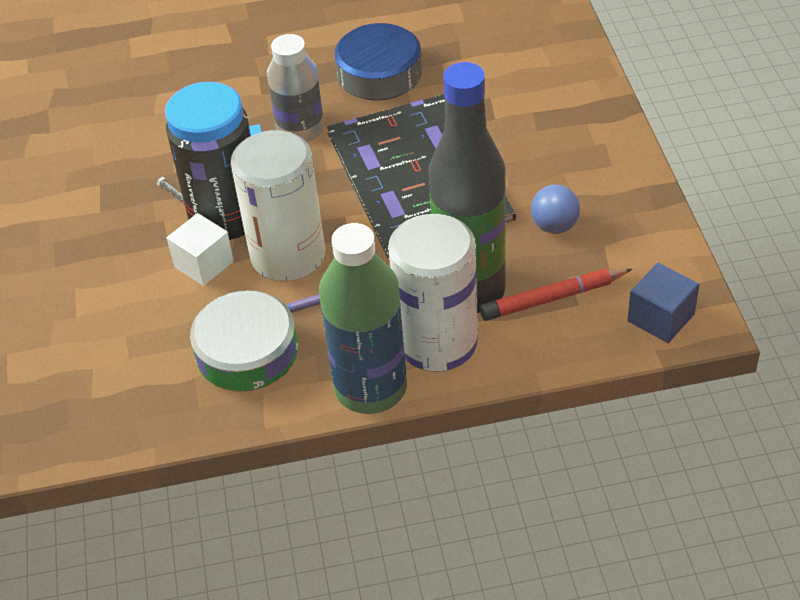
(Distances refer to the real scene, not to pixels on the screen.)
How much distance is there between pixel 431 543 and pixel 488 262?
855 mm

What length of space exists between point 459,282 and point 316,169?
293 millimetres

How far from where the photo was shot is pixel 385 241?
1.19 meters

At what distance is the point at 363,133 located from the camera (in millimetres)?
1288

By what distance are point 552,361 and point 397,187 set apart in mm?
237

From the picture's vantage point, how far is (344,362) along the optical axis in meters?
1.04

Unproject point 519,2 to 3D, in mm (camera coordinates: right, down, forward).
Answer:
(125, -311, 1423)

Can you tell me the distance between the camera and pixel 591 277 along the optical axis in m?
1.15

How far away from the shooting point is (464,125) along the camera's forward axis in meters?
1.01

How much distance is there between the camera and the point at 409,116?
1.30 metres

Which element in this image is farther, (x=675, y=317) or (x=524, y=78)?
(x=524, y=78)

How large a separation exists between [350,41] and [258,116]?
4.62 inches

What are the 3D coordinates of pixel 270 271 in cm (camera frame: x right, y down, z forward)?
(-11.1, -2.4, 117.0)

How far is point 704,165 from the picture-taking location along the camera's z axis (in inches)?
91.99

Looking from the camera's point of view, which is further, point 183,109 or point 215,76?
point 215,76

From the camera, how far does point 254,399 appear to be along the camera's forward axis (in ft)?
3.60

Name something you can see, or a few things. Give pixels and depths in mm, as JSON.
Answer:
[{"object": "ball", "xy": [555, 209], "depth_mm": 1168}]

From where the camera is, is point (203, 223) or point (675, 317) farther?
point (203, 223)
